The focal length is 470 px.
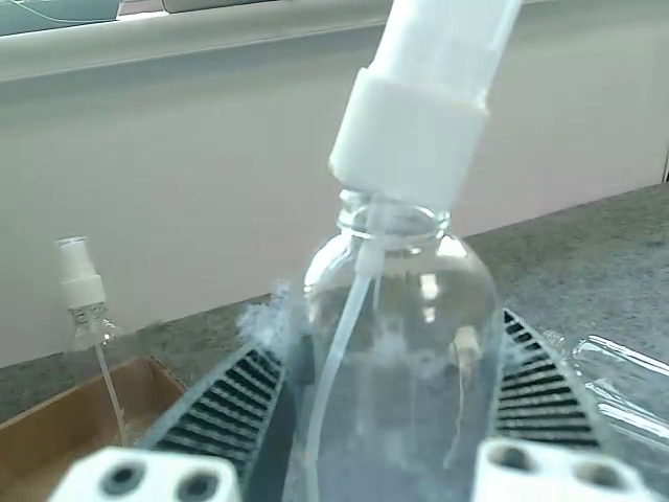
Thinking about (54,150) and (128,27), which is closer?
(128,27)

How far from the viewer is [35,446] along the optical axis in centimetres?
30.5

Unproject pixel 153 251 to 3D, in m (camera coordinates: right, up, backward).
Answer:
(-0.171, 0.000, -0.445)

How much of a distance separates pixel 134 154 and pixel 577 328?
389mm

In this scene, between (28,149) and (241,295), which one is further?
(241,295)

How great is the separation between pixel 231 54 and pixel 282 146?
0.090m

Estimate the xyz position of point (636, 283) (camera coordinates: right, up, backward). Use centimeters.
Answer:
(25.9, -2.8, -40.6)

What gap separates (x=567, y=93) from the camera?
0.522 m

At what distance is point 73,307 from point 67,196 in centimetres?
17.5

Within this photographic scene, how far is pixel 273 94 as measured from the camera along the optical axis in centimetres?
42.6

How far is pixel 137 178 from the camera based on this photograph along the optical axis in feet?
1.372

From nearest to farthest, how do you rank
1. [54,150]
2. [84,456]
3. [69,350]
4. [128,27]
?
[69,350], [84,456], [128,27], [54,150]

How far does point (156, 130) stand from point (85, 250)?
16.5cm

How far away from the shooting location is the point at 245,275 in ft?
1.577

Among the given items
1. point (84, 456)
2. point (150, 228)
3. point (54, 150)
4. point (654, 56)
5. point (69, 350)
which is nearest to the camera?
point (69, 350)

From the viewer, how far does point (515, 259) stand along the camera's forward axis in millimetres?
478

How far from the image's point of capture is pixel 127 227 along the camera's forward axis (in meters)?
0.430

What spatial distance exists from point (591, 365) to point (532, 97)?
1.016 feet

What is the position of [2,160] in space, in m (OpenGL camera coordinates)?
(-0.268, 0.074, -0.382)

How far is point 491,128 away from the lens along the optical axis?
1.663ft

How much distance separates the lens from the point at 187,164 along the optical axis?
1.400ft

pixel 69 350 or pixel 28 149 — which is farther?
pixel 28 149

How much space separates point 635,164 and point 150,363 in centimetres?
59.6
